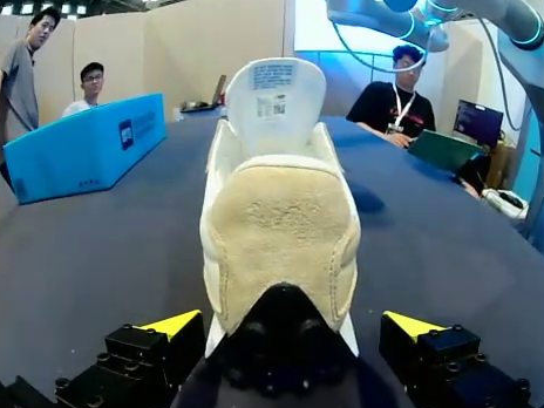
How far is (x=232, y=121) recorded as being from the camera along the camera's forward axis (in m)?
0.175

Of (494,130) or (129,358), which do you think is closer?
(129,358)

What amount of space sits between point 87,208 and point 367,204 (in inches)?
16.32

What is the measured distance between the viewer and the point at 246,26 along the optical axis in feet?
6.090

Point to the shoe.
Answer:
[278, 228]

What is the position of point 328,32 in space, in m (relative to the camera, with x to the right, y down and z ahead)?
(0.402, -1.349, 1.557)

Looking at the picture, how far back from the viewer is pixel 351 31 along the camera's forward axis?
4.806 ft

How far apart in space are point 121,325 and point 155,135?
550mm

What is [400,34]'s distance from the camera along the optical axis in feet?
1.421

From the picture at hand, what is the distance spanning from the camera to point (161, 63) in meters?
2.069

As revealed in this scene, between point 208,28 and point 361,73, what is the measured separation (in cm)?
149.2

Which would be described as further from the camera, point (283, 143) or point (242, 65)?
point (242, 65)

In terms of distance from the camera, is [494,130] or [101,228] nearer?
[101,228]

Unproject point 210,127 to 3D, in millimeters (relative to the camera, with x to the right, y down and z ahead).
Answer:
(-203, -251, 769)

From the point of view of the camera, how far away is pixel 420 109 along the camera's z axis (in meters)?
1.213

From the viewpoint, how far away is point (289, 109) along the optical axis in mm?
183

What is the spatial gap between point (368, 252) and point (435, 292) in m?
0.077

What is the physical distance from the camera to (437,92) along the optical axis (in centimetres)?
185.7
